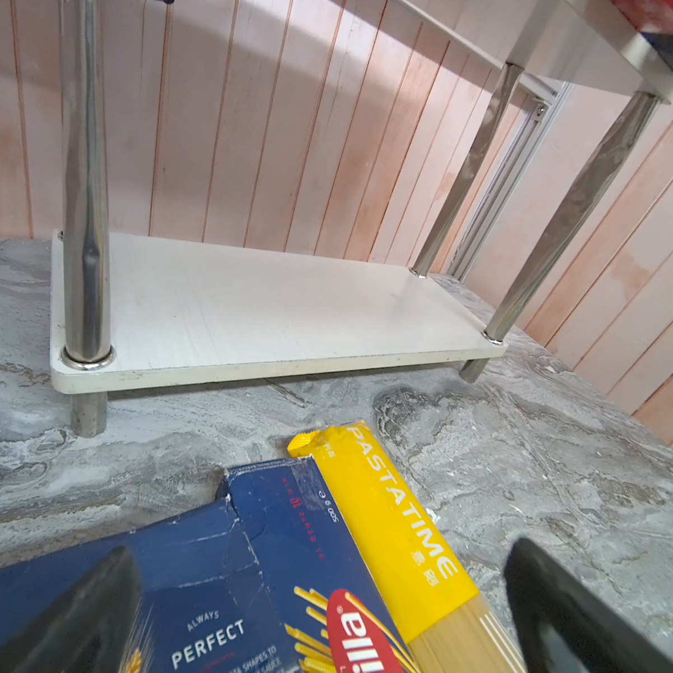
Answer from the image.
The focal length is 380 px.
To reach the Barilla spaghetti box near column 202, row 622, the hand has to go left.
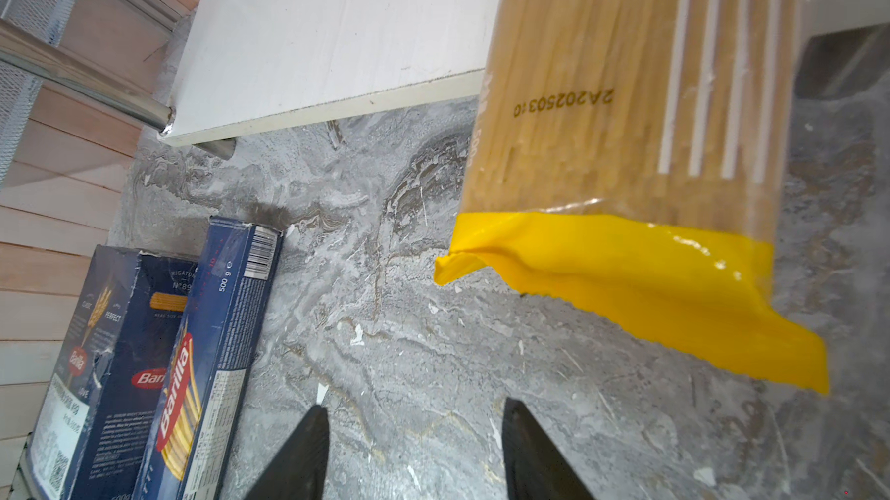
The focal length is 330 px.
To reach the slim Barilla box near column 220, row 330, the hand has to go left.
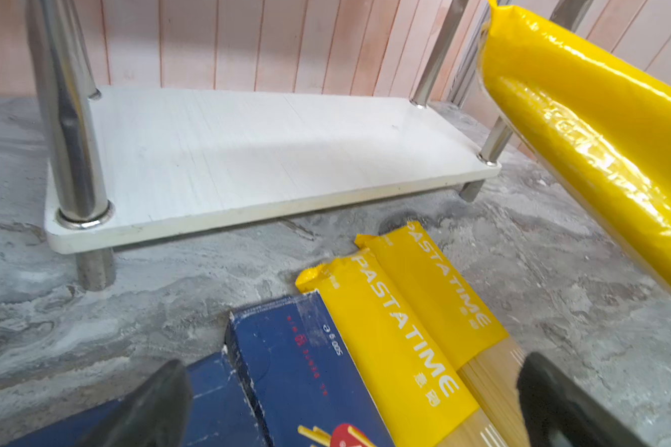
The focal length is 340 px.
To reach the Barilla box near column 328, row 434, the hand has to go left.
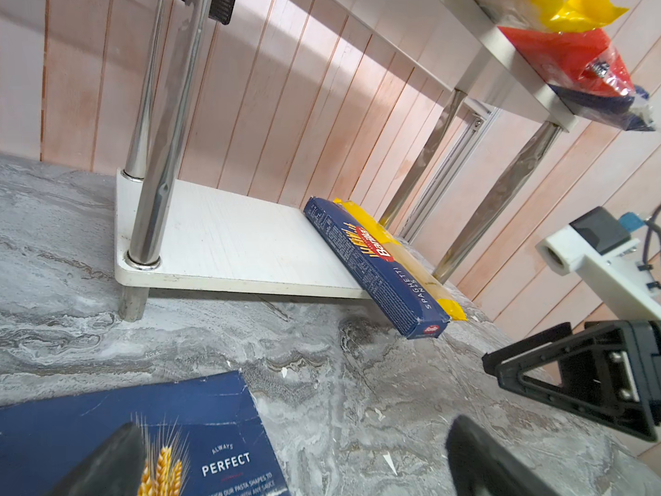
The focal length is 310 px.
To reach the slim Barilla box near column 403, row 300, the hand has to go right.
